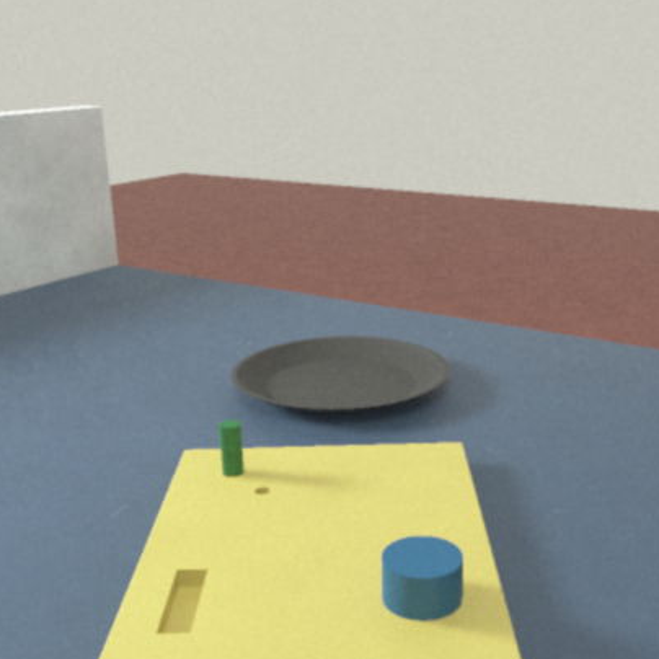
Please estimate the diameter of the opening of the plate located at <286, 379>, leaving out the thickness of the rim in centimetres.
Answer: 12.5 centimeters.
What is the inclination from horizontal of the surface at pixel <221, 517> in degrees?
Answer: 0°.
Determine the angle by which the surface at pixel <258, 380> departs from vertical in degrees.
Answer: 65°.
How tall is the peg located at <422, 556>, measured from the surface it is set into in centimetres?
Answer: 1.7 centimeters.
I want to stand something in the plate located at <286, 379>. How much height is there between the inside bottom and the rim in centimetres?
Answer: 0.9 centimeters.
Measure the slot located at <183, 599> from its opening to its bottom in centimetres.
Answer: 0.7 centimeters.
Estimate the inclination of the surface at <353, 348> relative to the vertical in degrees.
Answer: 62°.
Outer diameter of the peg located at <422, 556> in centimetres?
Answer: 2.9 centimeters.
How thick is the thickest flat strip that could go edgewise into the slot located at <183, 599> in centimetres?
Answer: 1.2 centimeters.
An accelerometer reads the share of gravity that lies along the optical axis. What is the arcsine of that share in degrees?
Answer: 17°.
